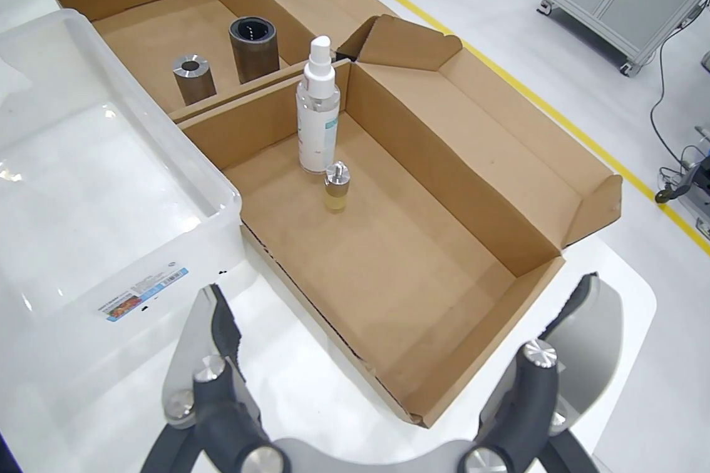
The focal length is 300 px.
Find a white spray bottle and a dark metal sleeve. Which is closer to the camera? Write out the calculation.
White spray bottle: at (317, 116), depth ≈ 28.2 cm
Dark metal sleeve: at (253, 47), depth ≈ 32.6 cm
Compare the depths: 28.2 < 32.6
Closer to the camera: white spray bottle
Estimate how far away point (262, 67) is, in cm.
34.8
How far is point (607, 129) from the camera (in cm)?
177.3
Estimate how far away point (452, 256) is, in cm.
35.2
